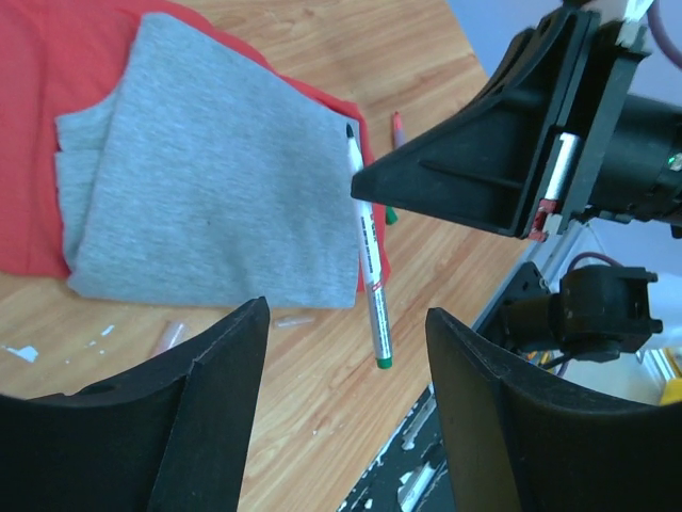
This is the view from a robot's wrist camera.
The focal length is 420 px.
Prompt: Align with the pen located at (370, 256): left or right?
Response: right

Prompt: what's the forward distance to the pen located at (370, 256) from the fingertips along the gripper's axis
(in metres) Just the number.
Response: 0.063

